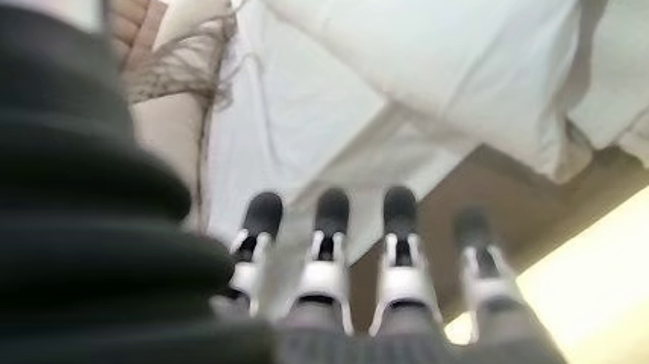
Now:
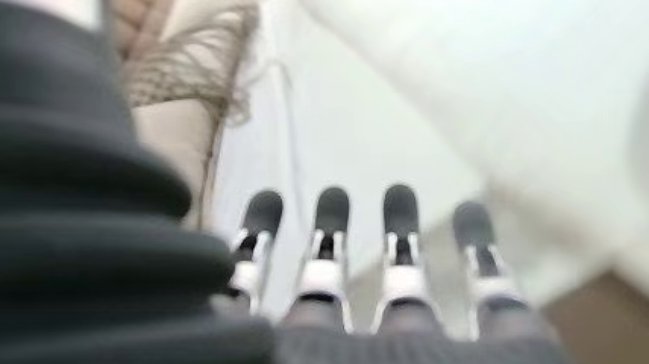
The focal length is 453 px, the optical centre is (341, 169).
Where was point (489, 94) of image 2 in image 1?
[377, 44]
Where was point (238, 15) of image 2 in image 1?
[218, 23]
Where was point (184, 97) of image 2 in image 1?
[176, 92]
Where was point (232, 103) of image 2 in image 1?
[218, 93]
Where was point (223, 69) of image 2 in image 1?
[208, 67]
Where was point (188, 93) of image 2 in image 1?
[180, 88]
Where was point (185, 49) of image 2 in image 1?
[175, 53]
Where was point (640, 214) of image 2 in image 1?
[458, 101]
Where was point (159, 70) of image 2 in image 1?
[154, 72]
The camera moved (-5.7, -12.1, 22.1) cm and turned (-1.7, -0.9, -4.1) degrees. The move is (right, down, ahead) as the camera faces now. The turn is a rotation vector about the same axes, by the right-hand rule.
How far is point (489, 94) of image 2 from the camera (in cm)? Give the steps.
Same point in image 1: (377, 44)
Lens distortion: small
Without the rotation = (377, 44) rotated by (1.7, 0.9, 4.1) degrees = (394, 32)
Shift in x = 394 - 489 = -95 px
Pixels from centre = 394 - 341 = 53 px
Depth = (focal length × move right - pixels from centre × move ahead) / shift = (453 × (-5.7) - 53 × 22.1) / (-95) = (-2582.1 - 1171.3) / (-95) = -3753.4 / (-95) = 39.5 cm
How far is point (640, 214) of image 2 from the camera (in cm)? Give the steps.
Same point in image 1: (458, 101)
Lens distortion: small
Without the rotation = (458, 101) rotated by (1.7, 0.9, 4.1) degrees = (471, 96)
Shift in x = 471 - 640 = -169 px
Pixels from centre = 471 - 341 = 130 px
Depth = (focal length × move right - pixels from centre × move ahead) / shift = (453 × (-5.7) - 130 × 22.1) / (-169) = (-2582.1 - 2873) / (-169) = -5455.1 / (-169) = 32.3 cm
